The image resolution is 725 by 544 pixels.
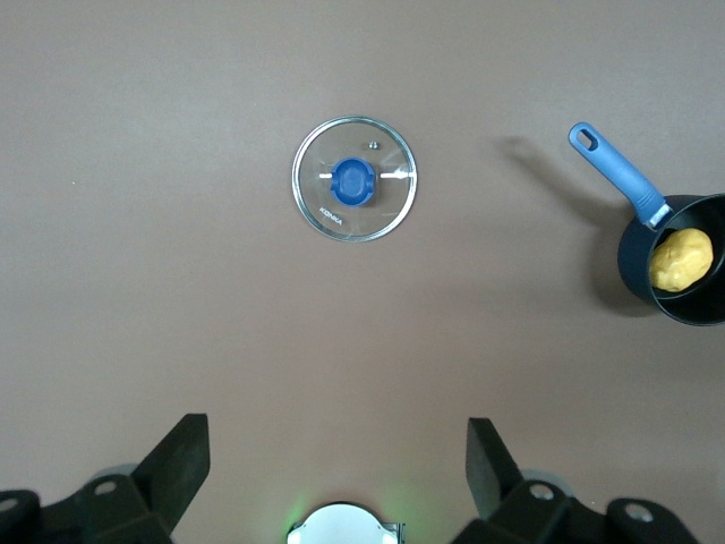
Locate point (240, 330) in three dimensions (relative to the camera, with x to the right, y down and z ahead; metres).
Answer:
(-0.192, 0.082, 0.671)

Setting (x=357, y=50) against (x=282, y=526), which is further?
(x=282, y=526)

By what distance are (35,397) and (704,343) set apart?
1053 mm

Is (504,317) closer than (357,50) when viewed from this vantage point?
No

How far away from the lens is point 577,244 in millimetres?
631

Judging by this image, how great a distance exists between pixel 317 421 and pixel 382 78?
0.519m

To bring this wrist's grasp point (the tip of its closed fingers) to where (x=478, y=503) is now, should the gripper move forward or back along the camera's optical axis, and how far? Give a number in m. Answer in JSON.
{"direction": "back", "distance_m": 0.029}

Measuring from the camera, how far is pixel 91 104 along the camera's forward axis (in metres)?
0.602

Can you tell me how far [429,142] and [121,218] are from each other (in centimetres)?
45.7

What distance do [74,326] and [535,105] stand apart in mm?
754

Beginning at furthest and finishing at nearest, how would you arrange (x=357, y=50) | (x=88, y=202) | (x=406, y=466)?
(x=406, y=466), (x=88, y=202), (x=357, y=50)

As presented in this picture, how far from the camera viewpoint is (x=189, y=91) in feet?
1.954

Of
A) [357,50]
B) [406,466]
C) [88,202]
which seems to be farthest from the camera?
[406,466]

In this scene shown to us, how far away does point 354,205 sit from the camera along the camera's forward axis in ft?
1.877

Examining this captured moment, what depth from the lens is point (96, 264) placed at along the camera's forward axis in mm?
653

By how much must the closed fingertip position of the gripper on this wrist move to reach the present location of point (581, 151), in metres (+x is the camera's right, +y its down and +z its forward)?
(0.261, -0.208, 0.343)

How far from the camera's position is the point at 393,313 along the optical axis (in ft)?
2.166

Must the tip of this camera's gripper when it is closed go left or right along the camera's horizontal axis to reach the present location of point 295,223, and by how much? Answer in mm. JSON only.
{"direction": "left", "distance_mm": 92}

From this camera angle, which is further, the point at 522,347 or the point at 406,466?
the point at 406,466

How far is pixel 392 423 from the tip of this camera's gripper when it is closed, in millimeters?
565

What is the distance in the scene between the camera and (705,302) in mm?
603

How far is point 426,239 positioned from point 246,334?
30.8cm

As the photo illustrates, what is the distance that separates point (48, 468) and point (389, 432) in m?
0.578

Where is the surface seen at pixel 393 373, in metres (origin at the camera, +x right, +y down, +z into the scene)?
(0.043, 0.150, 0.681)

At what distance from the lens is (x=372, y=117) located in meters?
0.599

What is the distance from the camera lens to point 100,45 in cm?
58.4

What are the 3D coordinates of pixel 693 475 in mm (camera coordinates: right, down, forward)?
(531, 322, 706)
